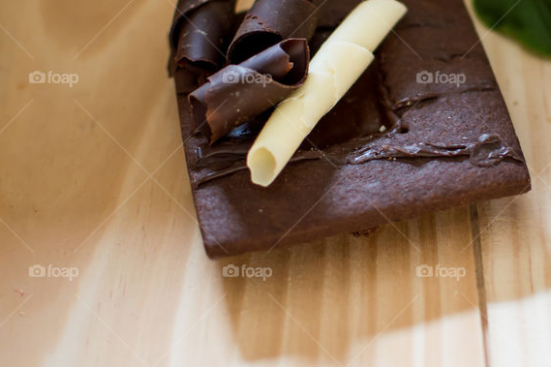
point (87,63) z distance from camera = 406 millimeters.
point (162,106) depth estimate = 394 millimeters.
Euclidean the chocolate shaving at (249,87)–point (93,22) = 99 millimeters.
